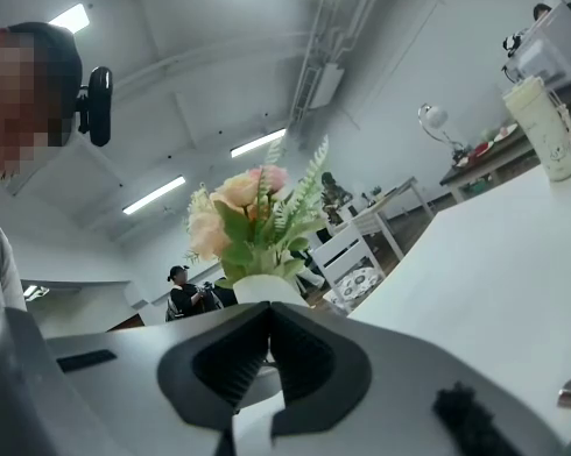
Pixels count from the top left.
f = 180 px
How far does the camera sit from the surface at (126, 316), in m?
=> 2.978 m.
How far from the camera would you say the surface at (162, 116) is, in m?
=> 1.951 m.
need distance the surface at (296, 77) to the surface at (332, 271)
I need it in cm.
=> 353.7 cm.
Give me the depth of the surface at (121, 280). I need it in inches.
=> 110.1 in.
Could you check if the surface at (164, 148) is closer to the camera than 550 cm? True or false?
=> True.
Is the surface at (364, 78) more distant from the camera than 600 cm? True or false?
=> False.
